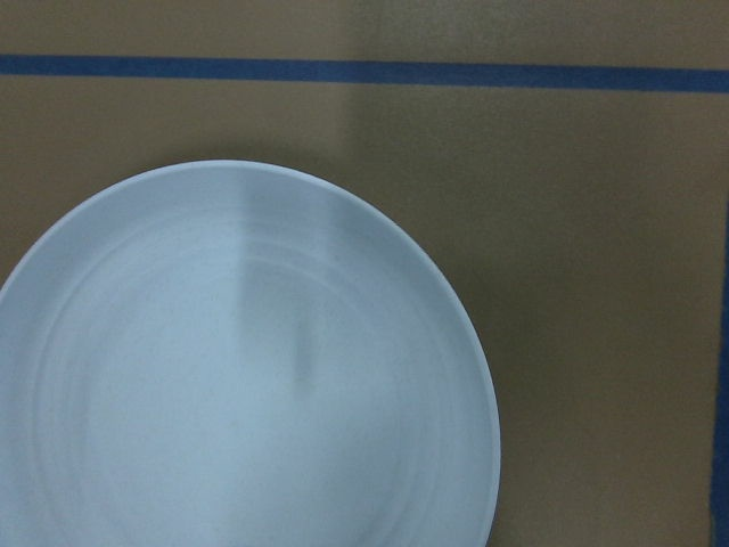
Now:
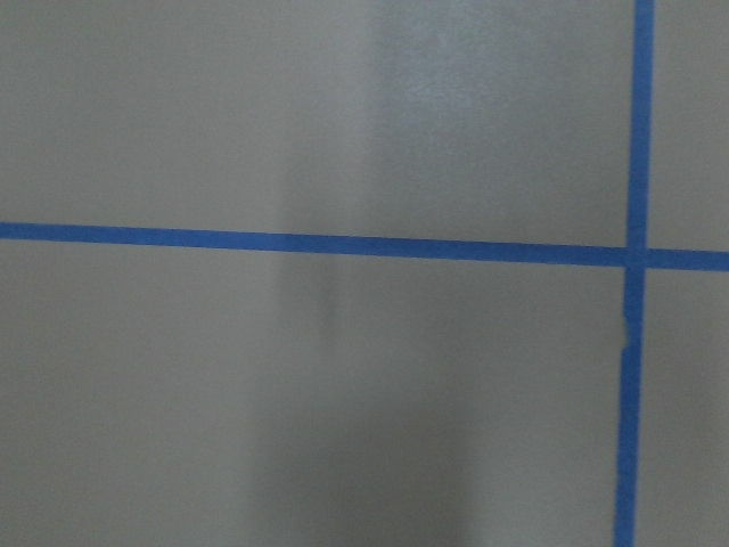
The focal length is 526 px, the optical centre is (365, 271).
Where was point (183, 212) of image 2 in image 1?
[202, 36]
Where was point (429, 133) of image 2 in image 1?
out of view
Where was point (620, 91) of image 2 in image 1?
out of view
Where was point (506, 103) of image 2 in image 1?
out of view
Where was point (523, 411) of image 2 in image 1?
[612, 267]
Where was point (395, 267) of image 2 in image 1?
[462, 98]
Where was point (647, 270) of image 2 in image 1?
out of view
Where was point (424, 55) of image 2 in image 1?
out of view
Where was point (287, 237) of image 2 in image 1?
[329, 64]
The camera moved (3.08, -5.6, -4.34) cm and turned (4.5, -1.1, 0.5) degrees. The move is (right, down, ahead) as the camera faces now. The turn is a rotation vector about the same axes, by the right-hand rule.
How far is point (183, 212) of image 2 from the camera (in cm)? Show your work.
Same point in image 1: (202, 36)
Lens distortion: small
Corrected for the turn = (202, 36) rotated by (-4.5, 1.1, -0.5) degrees = (216, 86)
Disparity in y = 86 - 212 = -126 px
Pixels from centre = 86 - 271 = -185 px
Depth = (focal length * move down - pixels from centre * move ahead) / disparity = (526 * (-5.6) - (-185) * (-4.34)) / (-126) = (-2945.6 - 802.9) / (-126) = -3748.5 / (-126) = 29.8 cm
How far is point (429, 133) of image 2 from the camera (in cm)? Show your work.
Same point in image 1: out of view, so can't triangulate
Estimated depth: about 28.4 cm
